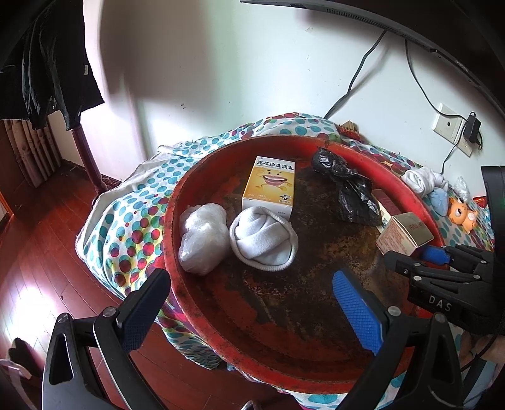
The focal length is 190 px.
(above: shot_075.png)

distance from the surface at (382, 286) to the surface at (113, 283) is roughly 41.7 centimetres
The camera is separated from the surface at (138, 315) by 6.5 centimetres.
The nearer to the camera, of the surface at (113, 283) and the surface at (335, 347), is the surface at (335, 347).
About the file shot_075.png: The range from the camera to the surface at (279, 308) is 14.5 centimetres.
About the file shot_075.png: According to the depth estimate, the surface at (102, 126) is 75.8 centimetres from the camera.
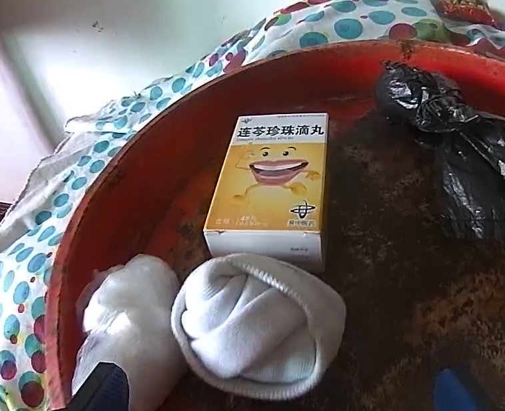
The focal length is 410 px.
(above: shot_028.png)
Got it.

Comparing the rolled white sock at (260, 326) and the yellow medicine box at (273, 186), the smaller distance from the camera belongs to the rolled white sock.
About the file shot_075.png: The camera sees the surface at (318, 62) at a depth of 33.7 centimetres.
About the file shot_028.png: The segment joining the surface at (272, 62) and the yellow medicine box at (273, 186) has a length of 11.6 centimetres.
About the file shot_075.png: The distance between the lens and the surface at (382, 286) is 15.7 centimetres.
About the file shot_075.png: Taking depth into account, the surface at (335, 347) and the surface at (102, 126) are 124.9 centimetres apart.
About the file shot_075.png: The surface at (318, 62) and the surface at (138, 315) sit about 53.0 centimetres from each other.
